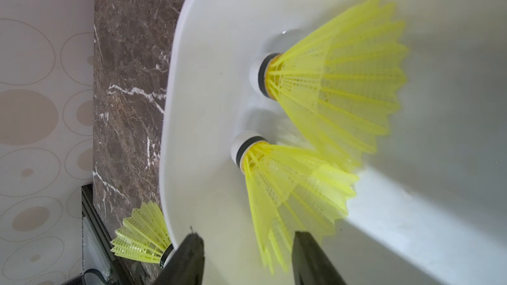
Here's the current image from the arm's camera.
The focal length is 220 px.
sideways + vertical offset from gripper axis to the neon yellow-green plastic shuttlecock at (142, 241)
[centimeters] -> Left by 11.9 centimeters, then down by 13.3 centimeters.
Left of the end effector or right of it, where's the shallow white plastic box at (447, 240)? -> Right.
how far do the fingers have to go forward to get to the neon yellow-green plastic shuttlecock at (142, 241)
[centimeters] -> About 9.6 centimeters.
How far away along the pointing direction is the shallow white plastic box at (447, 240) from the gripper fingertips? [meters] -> About 0.006 meters.
